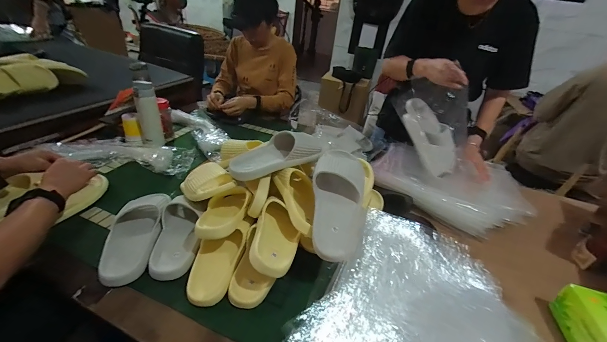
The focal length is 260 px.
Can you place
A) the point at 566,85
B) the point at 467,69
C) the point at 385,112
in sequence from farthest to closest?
the point at 566,85
the point at 385,112
the point at 467,69

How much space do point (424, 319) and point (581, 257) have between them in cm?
49.9

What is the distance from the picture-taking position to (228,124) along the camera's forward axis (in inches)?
43.46

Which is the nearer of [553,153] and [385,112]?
[385,112]

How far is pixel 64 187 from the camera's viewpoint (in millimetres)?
612

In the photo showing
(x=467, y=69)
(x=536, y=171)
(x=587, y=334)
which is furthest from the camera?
(x=536, y=171)

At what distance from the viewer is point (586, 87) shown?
1.183 meters

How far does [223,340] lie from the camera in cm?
44.5

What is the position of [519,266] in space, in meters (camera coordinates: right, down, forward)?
(0.561, 0.246, 0.674)

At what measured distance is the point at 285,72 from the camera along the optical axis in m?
1.222

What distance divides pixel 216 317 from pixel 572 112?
1683 millimetres

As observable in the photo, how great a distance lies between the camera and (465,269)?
58.6cm

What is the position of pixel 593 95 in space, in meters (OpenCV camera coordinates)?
(1.289, -0.335, 1.154)

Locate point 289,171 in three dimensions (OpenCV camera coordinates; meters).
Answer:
(-0.031, 0.001, 0.604)

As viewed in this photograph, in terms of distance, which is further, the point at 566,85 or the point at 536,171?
the point at 536,171

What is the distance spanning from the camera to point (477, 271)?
1.928 feet

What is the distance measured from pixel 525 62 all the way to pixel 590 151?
30.59 inches

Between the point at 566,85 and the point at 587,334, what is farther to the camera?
the point at 566,85

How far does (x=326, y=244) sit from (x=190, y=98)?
3.568 ft

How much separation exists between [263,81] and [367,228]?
3.085 ft

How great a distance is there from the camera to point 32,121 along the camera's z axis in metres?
0.767

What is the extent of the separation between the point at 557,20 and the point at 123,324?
2.908 meters

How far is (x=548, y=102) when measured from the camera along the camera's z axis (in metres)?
1.306
